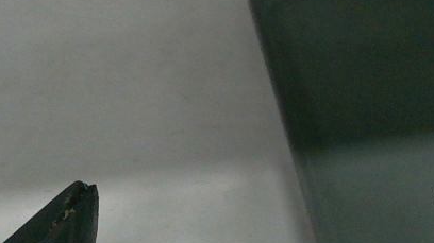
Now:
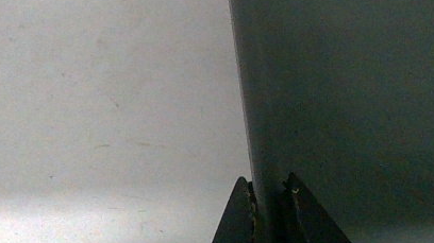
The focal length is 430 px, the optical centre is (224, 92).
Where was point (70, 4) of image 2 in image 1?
[131, 25]
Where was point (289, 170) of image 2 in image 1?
on the gripper
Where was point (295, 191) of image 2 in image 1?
on the gripper
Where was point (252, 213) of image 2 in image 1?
on the gripper
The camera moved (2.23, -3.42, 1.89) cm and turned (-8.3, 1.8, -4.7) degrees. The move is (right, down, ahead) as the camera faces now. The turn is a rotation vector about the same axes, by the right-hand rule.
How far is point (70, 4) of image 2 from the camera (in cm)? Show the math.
In image 1: (131, 25)
Lens distortion: small
With the camera's turn undone = (131, 25) rotated by (8.3, -1.8, 4.7) degrees = (122, -50)
Parallax in y = -50 - 4 = -54 px
Pixels from centre = -50 - 92 = -142 px
Depth = (focal length × move down - pixels from centre × move ahead) / parallax = (430 × (-3.42) - (-142) × 1.89) / (-54) = (-1470.6 - (-268.38)) / (-54) = -1202.22 / (-54) = 22.3 cm
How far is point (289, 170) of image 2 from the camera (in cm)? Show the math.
In image 1: it moves with the camera, so can't triangulate
Estimated depth ≈ 10.9 cm
